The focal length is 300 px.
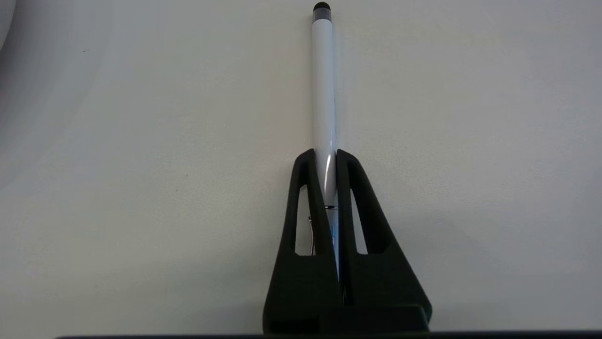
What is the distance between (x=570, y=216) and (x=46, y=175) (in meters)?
0.22

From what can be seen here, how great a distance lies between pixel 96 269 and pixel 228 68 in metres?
0.10

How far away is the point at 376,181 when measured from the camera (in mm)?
128

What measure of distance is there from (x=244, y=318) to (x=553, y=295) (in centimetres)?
12.2

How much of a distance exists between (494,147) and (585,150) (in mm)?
38

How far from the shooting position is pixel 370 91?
0.13 meters

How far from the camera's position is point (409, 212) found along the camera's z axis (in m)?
0.12

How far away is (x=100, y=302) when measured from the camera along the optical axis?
0.12 m

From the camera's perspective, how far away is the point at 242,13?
0.14 metres

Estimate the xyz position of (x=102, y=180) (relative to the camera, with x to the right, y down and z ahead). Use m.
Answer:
(-0.088, 0.003, 0.130)

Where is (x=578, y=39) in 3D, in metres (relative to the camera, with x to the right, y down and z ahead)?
(0.123, -0.060, 0.136)

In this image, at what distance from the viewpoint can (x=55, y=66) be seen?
14.0 centimetres

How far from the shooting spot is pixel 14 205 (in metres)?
0.13

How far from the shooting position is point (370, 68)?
13.6cm
